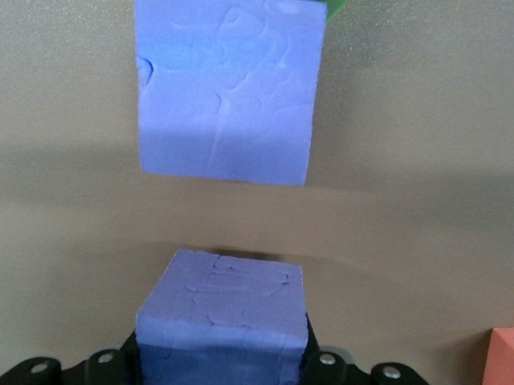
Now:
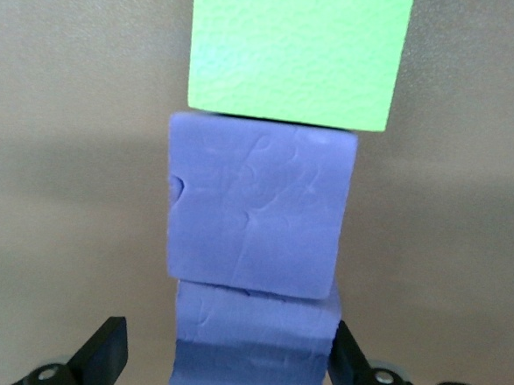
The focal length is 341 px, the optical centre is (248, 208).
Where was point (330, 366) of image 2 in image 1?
on the gripper
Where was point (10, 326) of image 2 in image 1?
out of view
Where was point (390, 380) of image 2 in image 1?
on the gripper
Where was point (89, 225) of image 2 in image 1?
[59, 134]
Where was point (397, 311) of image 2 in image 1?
[383, 208]
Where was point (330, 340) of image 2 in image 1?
on the gripper
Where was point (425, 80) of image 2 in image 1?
out of view
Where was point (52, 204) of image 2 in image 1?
[16, 112]
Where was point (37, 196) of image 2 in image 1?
out of view
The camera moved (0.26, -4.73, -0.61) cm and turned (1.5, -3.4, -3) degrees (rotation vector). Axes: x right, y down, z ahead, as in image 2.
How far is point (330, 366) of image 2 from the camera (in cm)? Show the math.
In image 1: it moves with the camera, so can't triangulate
Estimated depth ≈ 14.3 cm
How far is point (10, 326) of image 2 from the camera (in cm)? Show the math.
In image 1: out of view, so can't triangulate
Estimated depth ≈ 21.2 cm
